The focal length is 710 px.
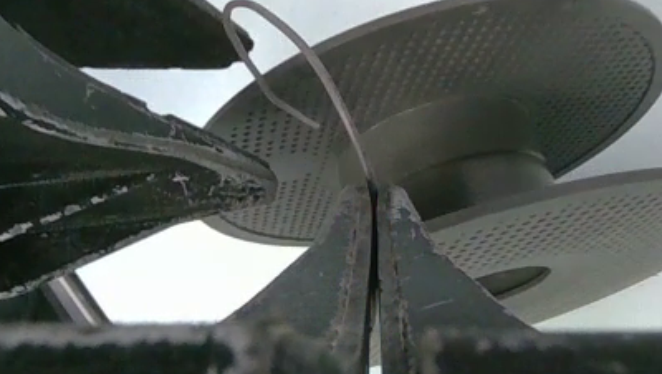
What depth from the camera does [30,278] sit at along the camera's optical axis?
7.23 inches

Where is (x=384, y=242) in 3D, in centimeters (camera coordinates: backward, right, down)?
(-11.2, 0.9, 0.8)

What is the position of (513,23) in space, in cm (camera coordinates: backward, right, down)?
(-21.3, 5.7, -5.0)

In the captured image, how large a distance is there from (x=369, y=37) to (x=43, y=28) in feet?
0.309

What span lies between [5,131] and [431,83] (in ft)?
0.418

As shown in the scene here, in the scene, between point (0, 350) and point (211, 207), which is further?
point (211, 207)

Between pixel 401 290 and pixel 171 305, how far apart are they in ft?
1.191

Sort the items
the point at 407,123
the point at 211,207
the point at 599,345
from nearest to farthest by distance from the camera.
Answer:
1. the point at 599,345
2. the point at 211,207
3. the point at 407,123

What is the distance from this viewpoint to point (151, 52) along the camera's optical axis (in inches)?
8.72

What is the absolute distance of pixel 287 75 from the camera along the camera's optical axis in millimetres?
214

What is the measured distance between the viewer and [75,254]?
0.614 ft

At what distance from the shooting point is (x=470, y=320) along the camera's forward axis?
0.267 ft

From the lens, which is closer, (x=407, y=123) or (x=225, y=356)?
(x=225, y=356)

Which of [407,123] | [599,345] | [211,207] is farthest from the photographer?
[407,123]

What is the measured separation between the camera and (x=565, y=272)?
0.251 m

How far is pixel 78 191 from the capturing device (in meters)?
0.174

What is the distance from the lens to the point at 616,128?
285 millimetres

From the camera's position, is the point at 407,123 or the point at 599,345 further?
the point at 407,123

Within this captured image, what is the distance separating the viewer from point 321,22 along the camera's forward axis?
0.455 metres

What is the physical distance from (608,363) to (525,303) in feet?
0.824

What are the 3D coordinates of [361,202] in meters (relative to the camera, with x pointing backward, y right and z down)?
(-0.131, 0.006, 0.003)

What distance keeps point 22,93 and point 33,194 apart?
0.141 ft

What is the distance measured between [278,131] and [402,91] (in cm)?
4.3
